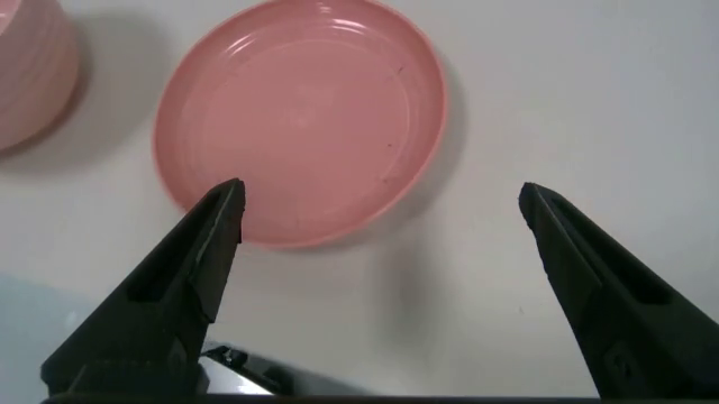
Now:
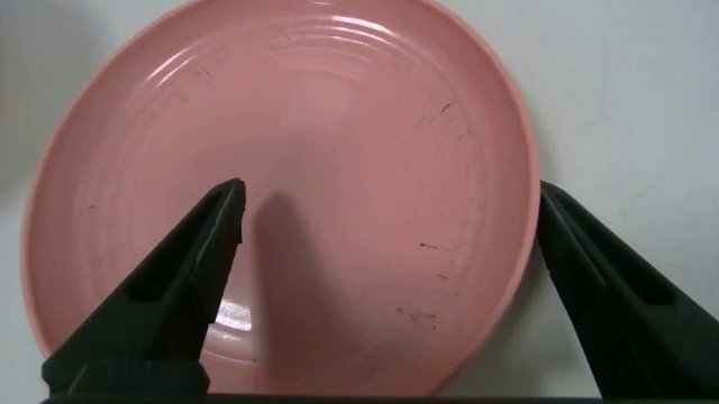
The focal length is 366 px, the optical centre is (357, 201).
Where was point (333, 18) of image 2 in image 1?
[329, 21]
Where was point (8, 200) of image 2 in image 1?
[117, 146]
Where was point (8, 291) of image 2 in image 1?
[129, 199]
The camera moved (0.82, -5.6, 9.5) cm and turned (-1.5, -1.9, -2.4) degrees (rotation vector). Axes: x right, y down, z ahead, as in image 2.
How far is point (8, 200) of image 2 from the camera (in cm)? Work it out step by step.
Match in image 1: (117, 146)
Lens distortion: small
Corrected for the turn = (117, 146) rotated by (1.5, 1.9, 2.4) degrees = (136, 128)
Disparity in x = 136 - 8 = 128 px
Pixels from centre = 136 - 357 = -221 px
Depth = (focal length * move right - pixels from centre * move ahead) / disparity = (366 * 0.82 - (-221) * 9.5) / 128 = (300.12 - (-2099.5)) / 128 = 2399.62 / 128 = 18.7 cm
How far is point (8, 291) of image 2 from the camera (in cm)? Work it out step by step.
Match in image 1: (129, 199)
Lens distortion: small
Corrected for the turn = (129, 199) rotated by (1.5, 1.9, 2.4) degrees = (146, 180)
Disparity in x = 146 - 8 = 138 px
Pixels from centre = 146 - 357 = -211 px
Depth = (focal length * move right - pixels from centre * move ahead) / disparity = (366 * 0.82 - (-211) * 9.5) / 138 = (300.12 - (-2004.5)) / 138 = 2304.62 / 138 = 16.7 cm
